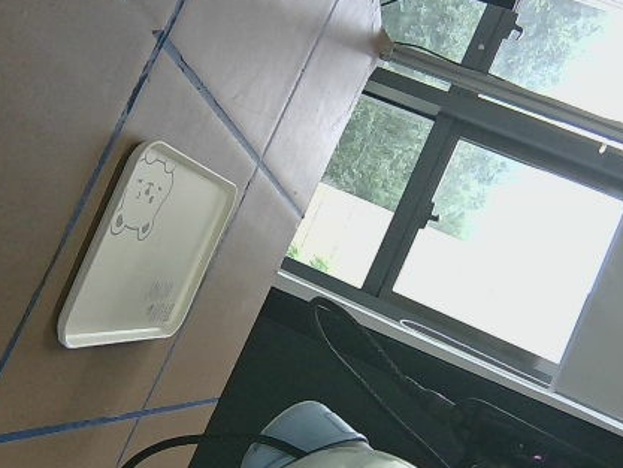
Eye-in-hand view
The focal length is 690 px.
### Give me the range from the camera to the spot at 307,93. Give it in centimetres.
109.7 centimetres from the camera.

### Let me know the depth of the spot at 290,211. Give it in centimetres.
129.8 centimetres or so.

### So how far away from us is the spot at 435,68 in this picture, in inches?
Close to 55.2 inches.

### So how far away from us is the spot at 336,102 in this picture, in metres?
I'd estimate 1.292 metres.

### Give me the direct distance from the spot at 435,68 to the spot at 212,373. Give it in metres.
roughly 0.738 metres

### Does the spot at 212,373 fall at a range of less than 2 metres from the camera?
yes

